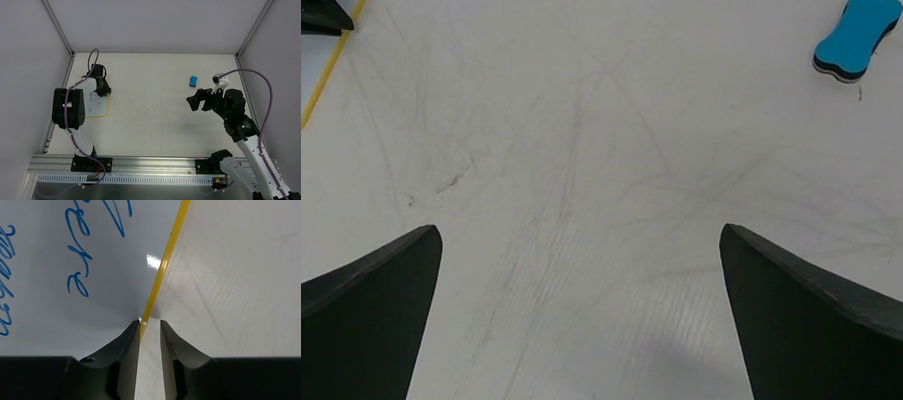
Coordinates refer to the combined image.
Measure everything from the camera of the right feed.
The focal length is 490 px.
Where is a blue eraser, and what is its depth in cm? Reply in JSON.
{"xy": [856, 33], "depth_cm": 37.6}
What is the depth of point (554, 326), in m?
0.383
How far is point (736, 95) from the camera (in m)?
0.405
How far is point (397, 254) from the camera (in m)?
0.120
